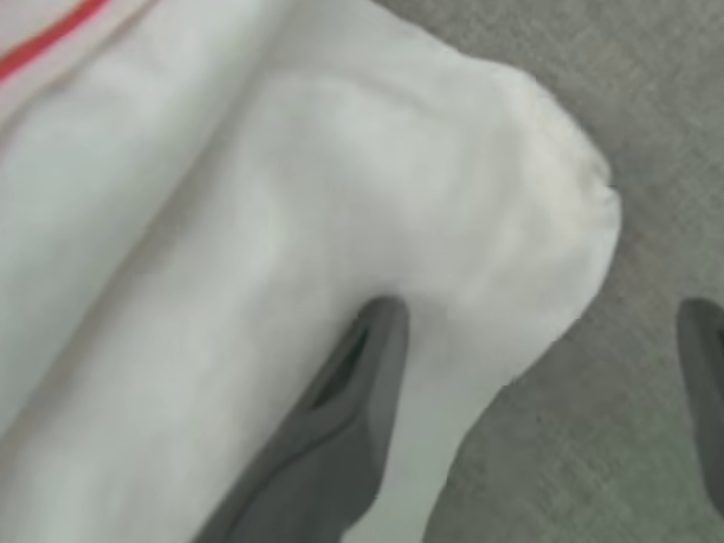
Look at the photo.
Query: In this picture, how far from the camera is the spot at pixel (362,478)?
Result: around 8.6 centimeters
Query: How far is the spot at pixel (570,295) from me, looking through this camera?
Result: around 10.2 centimeters
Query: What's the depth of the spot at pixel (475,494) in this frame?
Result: around 11.5 centimeters
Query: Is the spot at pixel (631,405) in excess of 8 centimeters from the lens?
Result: yes
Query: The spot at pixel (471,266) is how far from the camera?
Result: around 10.3 centimeters
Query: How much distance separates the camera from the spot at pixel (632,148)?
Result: around 10.1 centimeters
